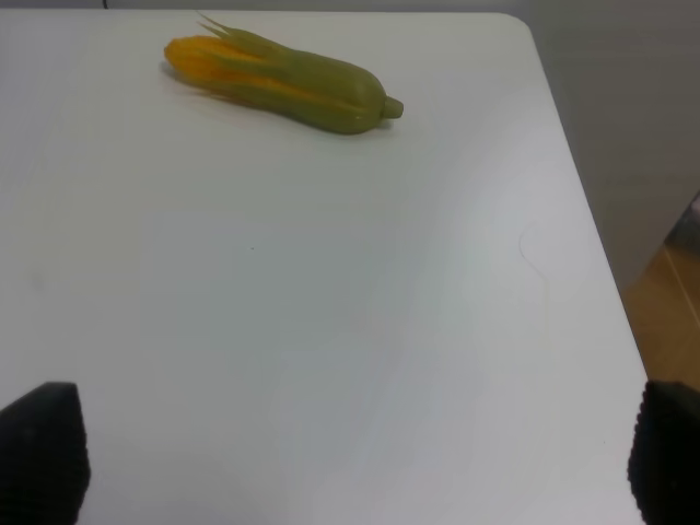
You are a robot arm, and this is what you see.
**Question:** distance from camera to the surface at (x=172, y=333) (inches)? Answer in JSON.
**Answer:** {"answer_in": 15.9}

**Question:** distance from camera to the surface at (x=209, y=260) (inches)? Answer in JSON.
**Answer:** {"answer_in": 17.3}

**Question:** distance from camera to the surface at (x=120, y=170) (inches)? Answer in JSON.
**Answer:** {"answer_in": 19.4}

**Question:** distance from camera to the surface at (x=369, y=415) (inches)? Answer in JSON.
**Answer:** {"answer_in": 14.6}

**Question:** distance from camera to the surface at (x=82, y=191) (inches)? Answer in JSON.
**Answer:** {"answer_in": 18.8}

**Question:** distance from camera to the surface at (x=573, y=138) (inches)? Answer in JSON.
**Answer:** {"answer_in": 34.2}

